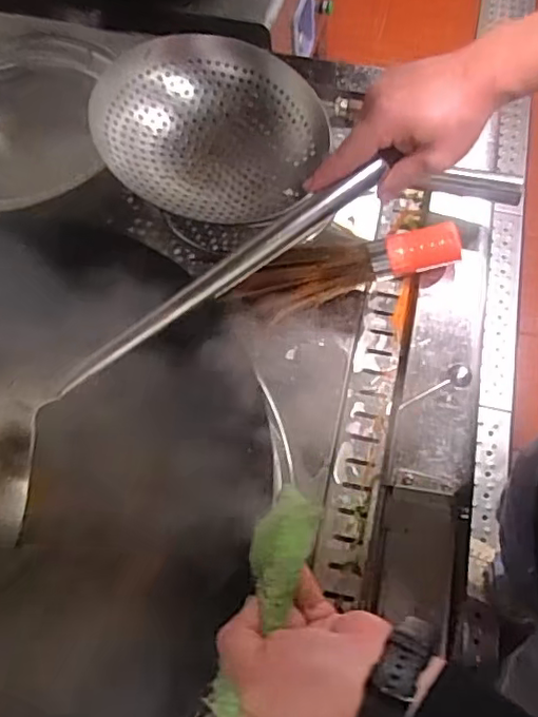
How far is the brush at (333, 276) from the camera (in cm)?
69.3
